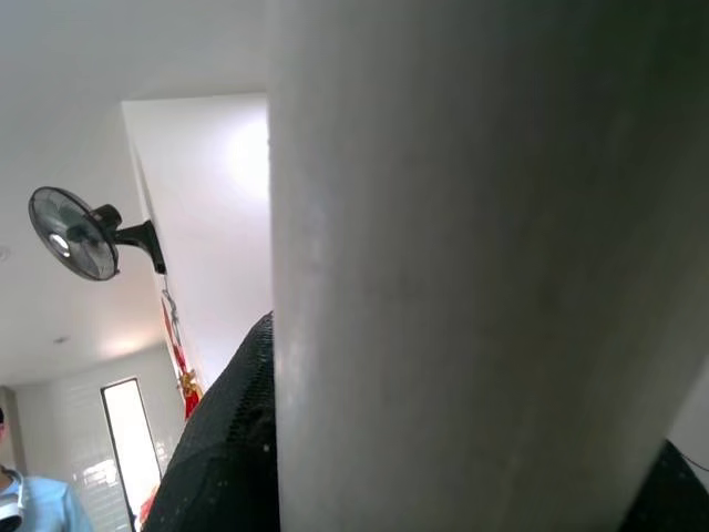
Looking at this photo, what's the depth of pixel (x=336, y=311)?
a) 12 mm
b) 122 mm
c) 26 mm
d) 56 mm
d
Camera distance of pixel (x=441, y=195)?
a) 69 mm
b) 48 mm
b
What's the depth to pixel (x=655, y=197)?
a) 45 mm
b) 21 mm
c) 10 mm
a
